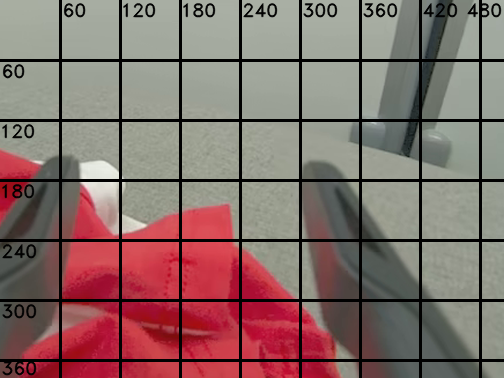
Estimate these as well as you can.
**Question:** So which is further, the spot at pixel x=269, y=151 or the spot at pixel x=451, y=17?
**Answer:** spot at pixel x=451, y=17

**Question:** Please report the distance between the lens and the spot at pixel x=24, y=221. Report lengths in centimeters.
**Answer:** 8.9

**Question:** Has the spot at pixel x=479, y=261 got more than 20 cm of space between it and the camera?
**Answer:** Yes.

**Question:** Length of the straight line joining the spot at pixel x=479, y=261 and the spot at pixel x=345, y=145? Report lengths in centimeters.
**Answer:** 13.6

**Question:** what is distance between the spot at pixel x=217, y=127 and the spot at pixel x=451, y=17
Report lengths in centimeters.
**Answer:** 32.3

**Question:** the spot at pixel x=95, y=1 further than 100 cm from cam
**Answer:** No.

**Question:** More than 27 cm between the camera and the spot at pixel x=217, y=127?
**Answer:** Yes.

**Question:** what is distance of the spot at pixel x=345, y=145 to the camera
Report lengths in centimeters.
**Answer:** 40.4

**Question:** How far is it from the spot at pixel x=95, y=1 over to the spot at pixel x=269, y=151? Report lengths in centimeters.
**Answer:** 48.1

